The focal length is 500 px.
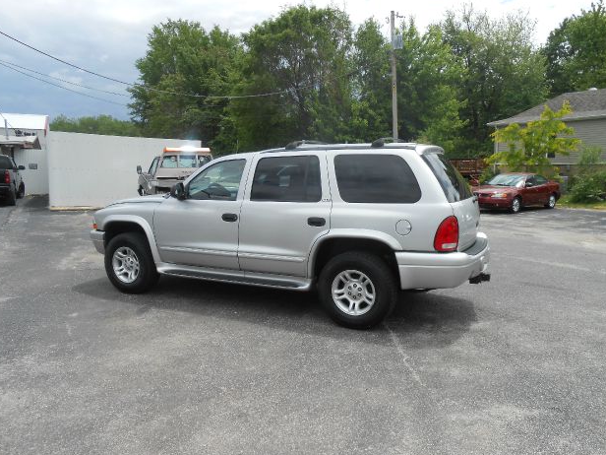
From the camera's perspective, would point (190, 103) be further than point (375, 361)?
Yes

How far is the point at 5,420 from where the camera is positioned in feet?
10.8

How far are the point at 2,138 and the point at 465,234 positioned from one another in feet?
82.9

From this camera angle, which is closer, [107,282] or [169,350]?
[169,350]

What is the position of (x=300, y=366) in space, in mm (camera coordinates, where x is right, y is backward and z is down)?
(-20, -4126, 1157)

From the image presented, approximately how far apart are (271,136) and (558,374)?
124ft

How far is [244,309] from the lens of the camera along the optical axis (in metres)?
5.74

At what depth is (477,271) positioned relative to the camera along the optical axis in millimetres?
4993

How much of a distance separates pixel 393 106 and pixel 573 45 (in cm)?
3760

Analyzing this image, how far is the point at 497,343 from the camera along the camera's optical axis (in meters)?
4.64

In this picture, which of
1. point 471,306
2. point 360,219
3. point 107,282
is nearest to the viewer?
point 360,219

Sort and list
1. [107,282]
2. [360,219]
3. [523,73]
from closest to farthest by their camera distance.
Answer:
[360,219] < [107,282] < [523,73]

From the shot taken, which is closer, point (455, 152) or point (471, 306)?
point (471, 306)

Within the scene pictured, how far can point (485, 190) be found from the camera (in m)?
18.4

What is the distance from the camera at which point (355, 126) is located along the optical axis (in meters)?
34.1

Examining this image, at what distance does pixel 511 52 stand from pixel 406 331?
153ft

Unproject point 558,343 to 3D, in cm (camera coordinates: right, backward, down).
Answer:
(237, -462, 108)

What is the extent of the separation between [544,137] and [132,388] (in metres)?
23.2

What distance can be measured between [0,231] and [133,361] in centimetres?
1016

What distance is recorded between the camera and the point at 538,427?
316 cm

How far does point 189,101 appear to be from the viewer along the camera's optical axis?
5131 cm

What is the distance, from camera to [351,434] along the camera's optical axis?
10.2ft

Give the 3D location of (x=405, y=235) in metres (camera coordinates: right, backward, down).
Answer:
(0.97, -4.70, 0.08)
